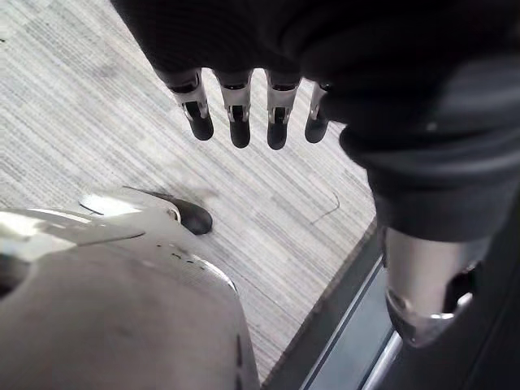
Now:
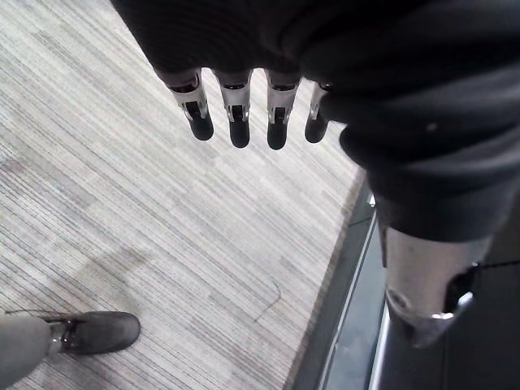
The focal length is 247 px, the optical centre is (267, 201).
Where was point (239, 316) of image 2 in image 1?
[297, 217]
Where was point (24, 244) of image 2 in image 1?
[127, 140]
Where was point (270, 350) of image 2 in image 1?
[323, 248]
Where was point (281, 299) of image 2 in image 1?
[339, 209]
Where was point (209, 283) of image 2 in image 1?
[271, 186]
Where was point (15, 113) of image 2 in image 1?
[102, 19]
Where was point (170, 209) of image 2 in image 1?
hidden
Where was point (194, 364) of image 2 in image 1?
[258, 248]
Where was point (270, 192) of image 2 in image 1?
hidden
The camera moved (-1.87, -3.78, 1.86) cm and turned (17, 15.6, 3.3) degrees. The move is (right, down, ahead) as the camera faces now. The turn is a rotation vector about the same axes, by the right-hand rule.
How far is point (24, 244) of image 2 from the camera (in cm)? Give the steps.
In image 1: (127, 140)
Lens distortion: small
Corrected for the turn = (127, 140) rotated by (-17, -15.6, -3.3) degrees = (23, 222)
Disparity in y = 222 - 244 = -22 px
Pixels from centre = 222 - 201 = 21 px
Depth = (focal length × move down - pixels from centre × move ahead) / disparity = (247 × (-3.78) - 21 × 1.86) / (-22) = (-933.66 - 39.06) / (-22) = -972.72 / (-22) = 44.2 cm
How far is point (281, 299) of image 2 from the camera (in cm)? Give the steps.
In image 1: (339, 209)
Lens distortion: small
Corrected for the turn = (339, 209) rotated by (-17, -15.6, -3.3) degrees = (274, 281)
Disparity in y = 281 - 299 = -18 px
Pixels from centre = 281 - 201 = 80 px
Depth = (focal length × move down - pixels from centre × move ahead) / disparity = (247 × (-3.78) - 80 × 1.86) / (-18) = (-933.66 - 148.8) / (-18) = -1082.46 / (-18) = 60.1 cm
